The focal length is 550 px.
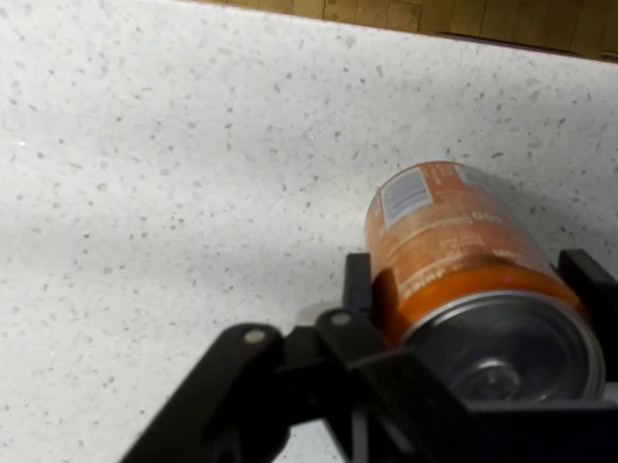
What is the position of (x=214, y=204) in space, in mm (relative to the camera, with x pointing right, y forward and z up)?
(-38, 226, 11)

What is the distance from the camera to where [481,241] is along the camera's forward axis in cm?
14.3

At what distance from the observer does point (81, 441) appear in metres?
0.277

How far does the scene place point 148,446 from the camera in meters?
0.089

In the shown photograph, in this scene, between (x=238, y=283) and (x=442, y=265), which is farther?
(x=238, y=283)

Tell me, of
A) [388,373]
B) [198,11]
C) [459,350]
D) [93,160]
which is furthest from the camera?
[93,160]

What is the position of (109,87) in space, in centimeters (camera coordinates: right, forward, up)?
(-7.3, 21.1, 5.3)

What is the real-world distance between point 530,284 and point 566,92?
0.357ft

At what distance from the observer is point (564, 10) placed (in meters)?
0.971

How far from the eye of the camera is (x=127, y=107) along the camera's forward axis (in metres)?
0.213

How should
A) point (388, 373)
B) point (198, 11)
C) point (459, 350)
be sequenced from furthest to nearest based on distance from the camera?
1. point (198, 11)
2. point (459, 350)
3. point (388, 373)

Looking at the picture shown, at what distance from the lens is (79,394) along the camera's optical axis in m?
0.267

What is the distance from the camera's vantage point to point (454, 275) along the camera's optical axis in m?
0.133

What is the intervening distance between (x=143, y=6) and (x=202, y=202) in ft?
0.243

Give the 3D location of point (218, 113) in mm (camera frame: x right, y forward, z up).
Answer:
(-34, 212, 45)

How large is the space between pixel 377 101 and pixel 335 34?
2.9 centimetres

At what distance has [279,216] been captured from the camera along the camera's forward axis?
0.227 m

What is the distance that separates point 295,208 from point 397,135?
1.99 inches

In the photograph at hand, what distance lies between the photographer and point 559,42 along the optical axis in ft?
3.257

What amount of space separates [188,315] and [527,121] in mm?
163

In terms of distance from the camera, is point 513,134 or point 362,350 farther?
point 513,134

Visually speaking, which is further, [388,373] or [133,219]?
[133,219]

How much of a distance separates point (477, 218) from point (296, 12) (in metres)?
0.942
